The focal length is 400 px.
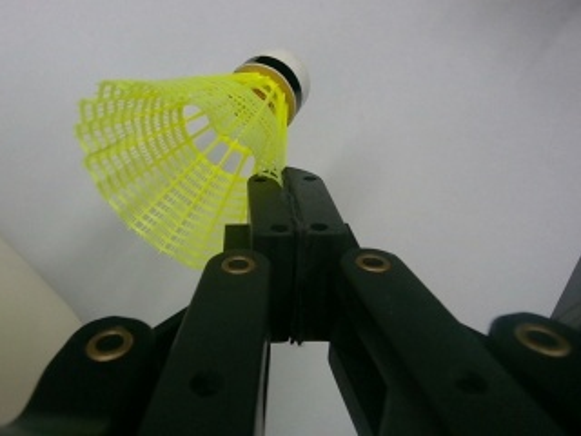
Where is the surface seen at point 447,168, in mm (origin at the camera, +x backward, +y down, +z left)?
(-237, -29, -90)

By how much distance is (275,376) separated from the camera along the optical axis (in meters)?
0.19

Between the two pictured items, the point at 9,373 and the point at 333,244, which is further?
the point at 9,373

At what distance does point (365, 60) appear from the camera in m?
0.26

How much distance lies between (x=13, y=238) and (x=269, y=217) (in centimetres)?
17.3

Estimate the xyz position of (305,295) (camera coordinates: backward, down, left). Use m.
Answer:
(-0.087, 0.017, -0.003)

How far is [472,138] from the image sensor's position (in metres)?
0.25

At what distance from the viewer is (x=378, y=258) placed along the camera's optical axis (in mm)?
81

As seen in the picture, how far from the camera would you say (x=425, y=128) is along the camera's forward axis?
0.24 m

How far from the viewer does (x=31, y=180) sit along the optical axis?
0.20 metres

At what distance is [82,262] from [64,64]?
0.13 meters

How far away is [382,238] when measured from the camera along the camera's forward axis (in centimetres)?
21.8

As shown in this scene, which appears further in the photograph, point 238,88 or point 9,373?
point 9,373

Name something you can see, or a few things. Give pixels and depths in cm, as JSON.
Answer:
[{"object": "yellow skirt", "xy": [178, 164], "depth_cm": 14.7}]

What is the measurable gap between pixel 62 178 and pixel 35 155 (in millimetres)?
23

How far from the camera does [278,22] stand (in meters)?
0.26

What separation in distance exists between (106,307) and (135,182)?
0.09m

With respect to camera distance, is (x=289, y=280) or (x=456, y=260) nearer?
(x=289, y=280)
